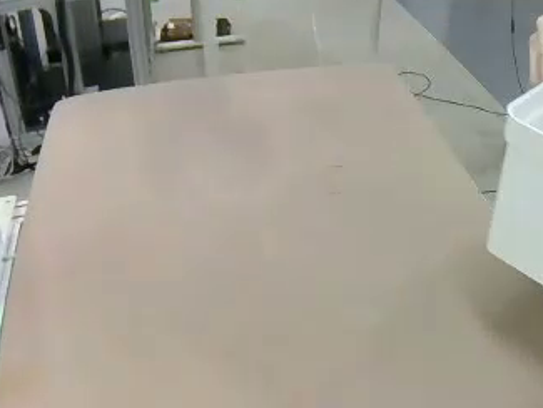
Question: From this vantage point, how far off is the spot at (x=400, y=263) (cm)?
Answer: 63.0 cm

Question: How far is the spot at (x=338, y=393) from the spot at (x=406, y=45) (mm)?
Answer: 2873 mm

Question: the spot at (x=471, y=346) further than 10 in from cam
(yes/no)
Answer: yes

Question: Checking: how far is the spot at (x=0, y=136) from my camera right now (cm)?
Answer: 254.9 cm

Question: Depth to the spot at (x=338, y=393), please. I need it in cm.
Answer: 51.5 cm

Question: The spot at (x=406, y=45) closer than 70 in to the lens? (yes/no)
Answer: no

